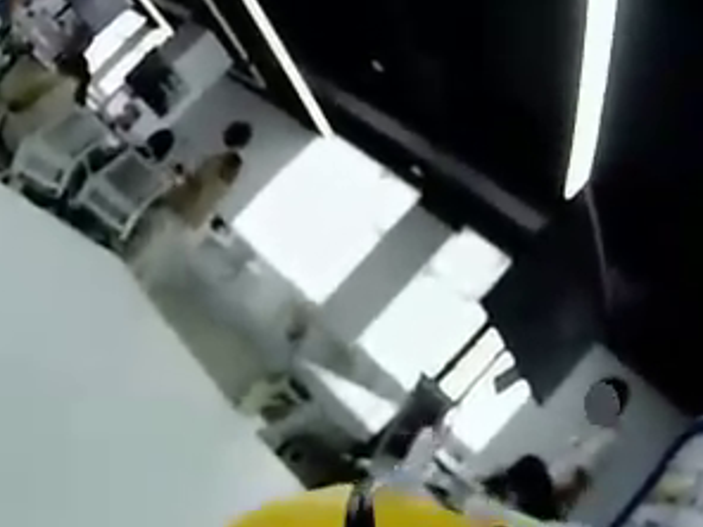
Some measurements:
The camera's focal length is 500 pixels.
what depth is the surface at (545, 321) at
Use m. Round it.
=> roughly 1.12 m
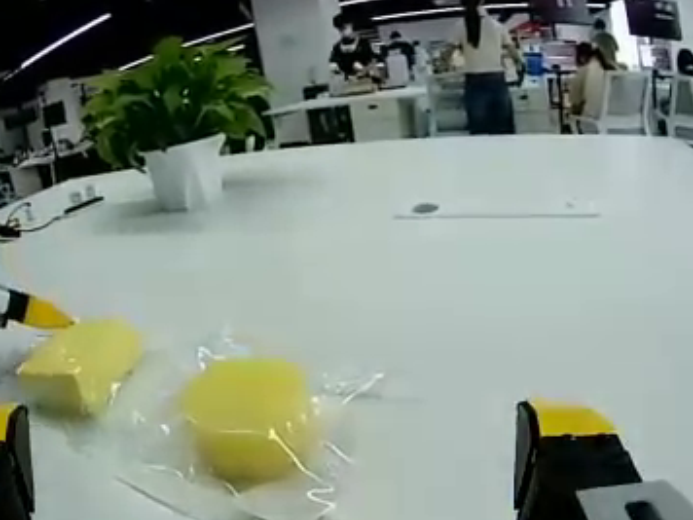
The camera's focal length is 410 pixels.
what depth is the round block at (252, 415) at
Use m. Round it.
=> roughly 0.20 m
